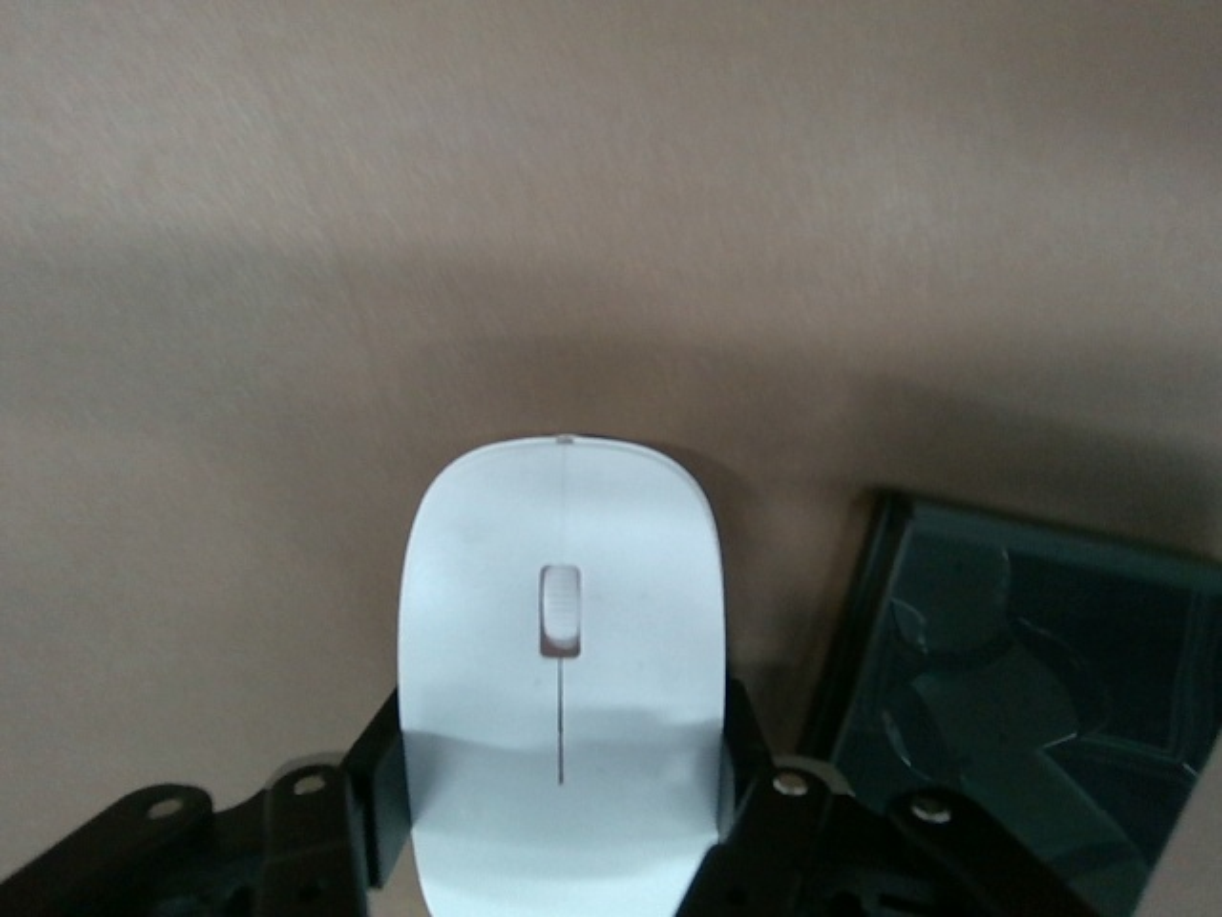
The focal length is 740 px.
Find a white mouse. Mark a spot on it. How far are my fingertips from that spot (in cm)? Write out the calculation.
Where the fingertips would meet: at (570, 746), depth ≈ 16.4 cm
White mouse: at (562, 610), depth ≈ 12.8 cm
Forward = object depth - fingertip depth = 12.8 - 16.4 = -3.6 cm
Right of the fingertips ≈ 0.1 cm
Down from the fingertips ≈ -3.7 cm
Straight-line distance = √(forward² + right² + down²) = √((-3.6)² + 0.1² + (-3.7)²) = 5.2 cm
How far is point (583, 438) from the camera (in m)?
0.134
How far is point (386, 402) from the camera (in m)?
0.137
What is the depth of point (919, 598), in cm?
13.9
